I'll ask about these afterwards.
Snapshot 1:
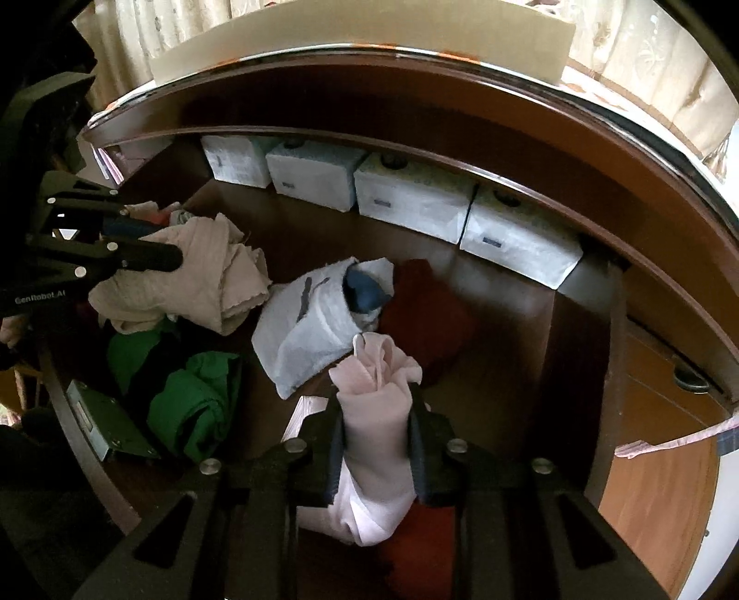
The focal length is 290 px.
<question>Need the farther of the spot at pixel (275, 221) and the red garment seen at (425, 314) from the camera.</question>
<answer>spot at pixel (275, 221)</answer>
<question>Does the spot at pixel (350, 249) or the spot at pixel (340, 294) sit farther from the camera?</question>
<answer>spot at pixel (350, 249)</answer>
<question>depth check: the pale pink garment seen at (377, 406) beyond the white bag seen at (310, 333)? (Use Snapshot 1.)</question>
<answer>No.</answer>
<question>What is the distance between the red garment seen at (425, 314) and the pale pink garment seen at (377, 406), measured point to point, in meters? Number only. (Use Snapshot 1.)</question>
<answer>0.078</answer>
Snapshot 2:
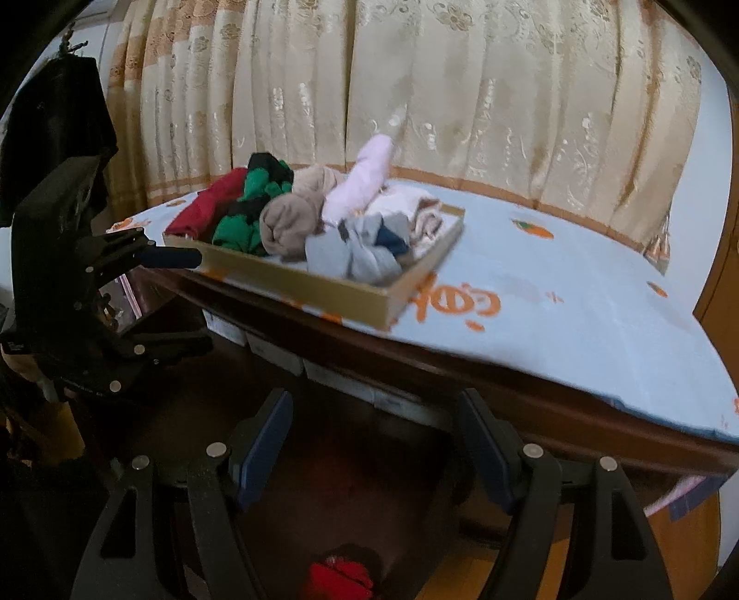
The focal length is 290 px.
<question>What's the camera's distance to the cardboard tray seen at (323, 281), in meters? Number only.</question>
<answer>0.181</answer>
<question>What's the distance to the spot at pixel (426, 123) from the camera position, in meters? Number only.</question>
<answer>0.549</answer>
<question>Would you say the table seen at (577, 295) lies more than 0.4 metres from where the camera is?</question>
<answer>No.</answer>
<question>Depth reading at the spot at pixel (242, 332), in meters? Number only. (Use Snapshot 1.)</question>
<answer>0.187</answer>
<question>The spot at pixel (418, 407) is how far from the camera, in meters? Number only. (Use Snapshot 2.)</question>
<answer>0.284</answer>
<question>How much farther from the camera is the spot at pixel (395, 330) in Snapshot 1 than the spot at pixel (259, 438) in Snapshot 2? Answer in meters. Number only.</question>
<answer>0.076</answer>
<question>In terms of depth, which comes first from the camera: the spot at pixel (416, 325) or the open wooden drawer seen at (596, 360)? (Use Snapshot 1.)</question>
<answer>open wooden drawer seen at (596, 360)</answer>
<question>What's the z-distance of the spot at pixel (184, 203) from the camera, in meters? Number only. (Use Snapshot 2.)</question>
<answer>0.523</answer>
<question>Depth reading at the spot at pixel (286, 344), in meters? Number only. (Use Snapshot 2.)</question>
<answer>0.233</answer>
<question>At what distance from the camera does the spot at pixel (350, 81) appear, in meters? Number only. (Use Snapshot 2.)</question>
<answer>0.549</answer>
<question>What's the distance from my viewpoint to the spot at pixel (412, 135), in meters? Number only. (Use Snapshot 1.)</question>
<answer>0.111</answer>
